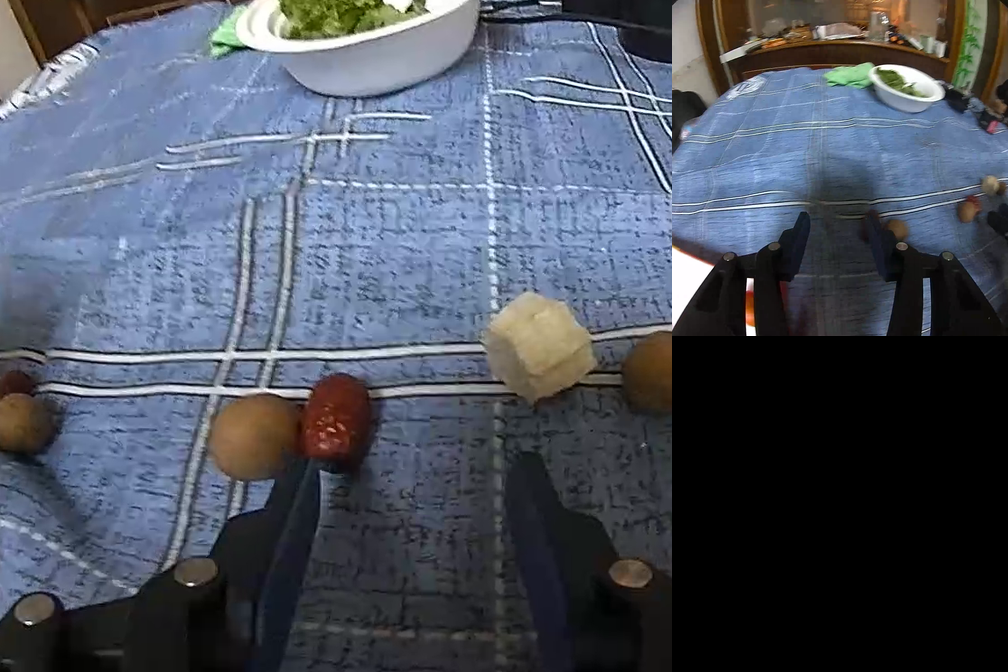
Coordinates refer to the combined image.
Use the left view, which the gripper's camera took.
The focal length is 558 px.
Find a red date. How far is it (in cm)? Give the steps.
Pixel: (337, 428)
Edge pixels: (301, 417), (374, 428)
Apparent size = sqrt((374 - 301)^2 + (428 - 417)^2) = 74 px
Actual size ≈ 1.9 cm
Depth = focal length * actual size / apparent size = 558 * 1.9 / 74 = 14.3 cm
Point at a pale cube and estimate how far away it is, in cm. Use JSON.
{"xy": [538, 345], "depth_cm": 13.2}
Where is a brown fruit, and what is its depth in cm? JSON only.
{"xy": [254, 435], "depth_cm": 13.3}
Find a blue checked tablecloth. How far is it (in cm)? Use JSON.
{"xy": [597, 187], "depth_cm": 18.8}
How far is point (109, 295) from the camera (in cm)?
19.2
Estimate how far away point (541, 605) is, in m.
0.075
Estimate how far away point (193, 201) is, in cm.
23.7
